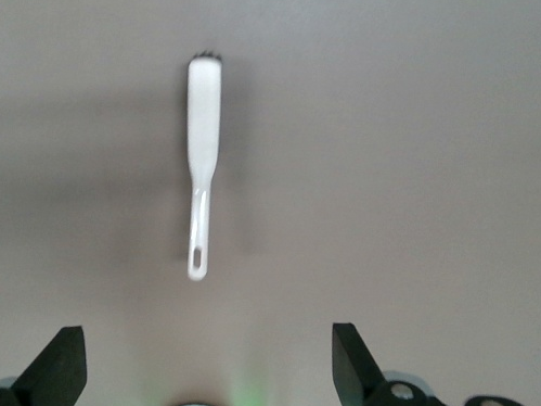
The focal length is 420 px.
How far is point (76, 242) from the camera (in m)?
0.614
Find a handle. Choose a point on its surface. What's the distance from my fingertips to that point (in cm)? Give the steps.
Where the fingertips would meet: pixel (209, 331), depth ≈ 16.4 cm
Handle: pixel (202, 193), depth ≈ 54.4 cm
Forward = object depth − fingertip depth = 54.4 − 16.4 = 38.0 cm
Right of the fingertips ≈ -3.4 cm
Down from the fingertips ≈ -4.0 cm
Straight-line distance = √(forward² + right² + down²) = √(38.0² + (-3.4)² + (-4.0)²) = 38.4 cm
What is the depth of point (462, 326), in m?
0.675
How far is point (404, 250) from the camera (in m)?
0.629
